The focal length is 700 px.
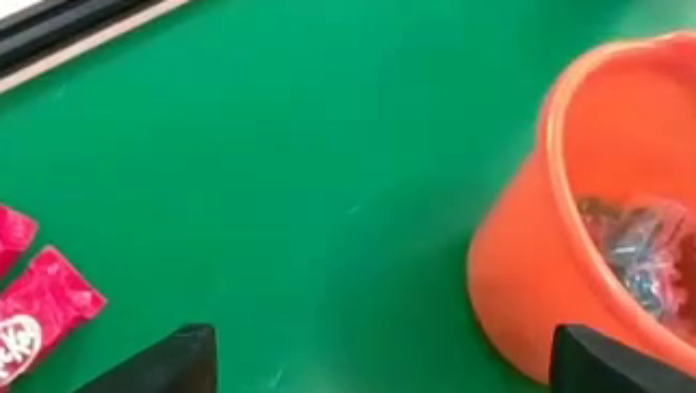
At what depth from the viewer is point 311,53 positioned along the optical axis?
0.45 meters

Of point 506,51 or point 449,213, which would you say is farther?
point 506,51

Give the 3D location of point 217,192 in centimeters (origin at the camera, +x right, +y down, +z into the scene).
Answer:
(-7.1, -0.2, 38.1)

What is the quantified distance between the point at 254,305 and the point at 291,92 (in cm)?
13.8

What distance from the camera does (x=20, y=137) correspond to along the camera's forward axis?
1.177ft

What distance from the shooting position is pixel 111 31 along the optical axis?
406 millimetres

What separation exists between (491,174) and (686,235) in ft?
0.39

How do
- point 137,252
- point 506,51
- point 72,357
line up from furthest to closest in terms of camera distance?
point 506,51 > point 137,252 > point 72,357

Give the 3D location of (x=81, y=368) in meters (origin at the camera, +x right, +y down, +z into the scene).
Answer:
(-0.123, 0.079, 0.316)

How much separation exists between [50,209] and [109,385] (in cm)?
29.3

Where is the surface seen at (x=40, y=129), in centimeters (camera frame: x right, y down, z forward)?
(-16.1, -3.5, 36.4)

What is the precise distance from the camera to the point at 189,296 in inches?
13.74

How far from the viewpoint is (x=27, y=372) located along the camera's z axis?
0.30 metres

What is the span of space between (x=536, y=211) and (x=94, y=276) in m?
0.21

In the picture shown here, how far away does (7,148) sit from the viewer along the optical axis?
1.159ft

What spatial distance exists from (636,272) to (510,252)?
0.07m

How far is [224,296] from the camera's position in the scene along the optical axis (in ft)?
1.17

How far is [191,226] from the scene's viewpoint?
0.37m

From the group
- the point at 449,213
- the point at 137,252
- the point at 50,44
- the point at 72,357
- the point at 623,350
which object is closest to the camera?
the point at 623,350

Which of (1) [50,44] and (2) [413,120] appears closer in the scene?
(1) [50,44]

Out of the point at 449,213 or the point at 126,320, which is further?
the point at 449,213

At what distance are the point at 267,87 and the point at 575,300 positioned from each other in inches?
8.84

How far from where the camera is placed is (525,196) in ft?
1.02
